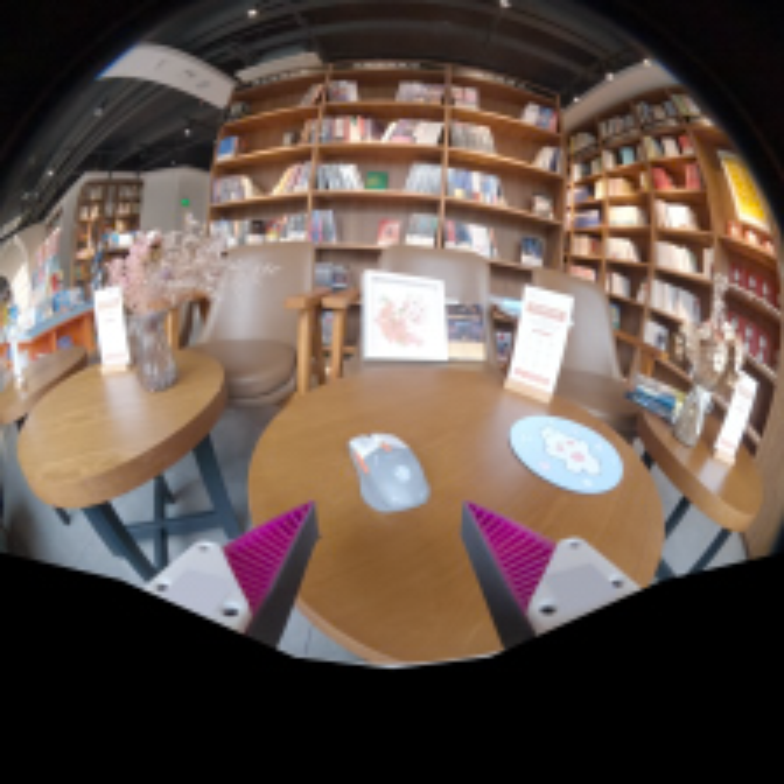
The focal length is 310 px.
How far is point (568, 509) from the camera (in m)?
0.298
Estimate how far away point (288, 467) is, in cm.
34.1
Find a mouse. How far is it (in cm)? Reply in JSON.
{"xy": [390, 474], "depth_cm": 29.9}
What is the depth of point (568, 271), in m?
3.229
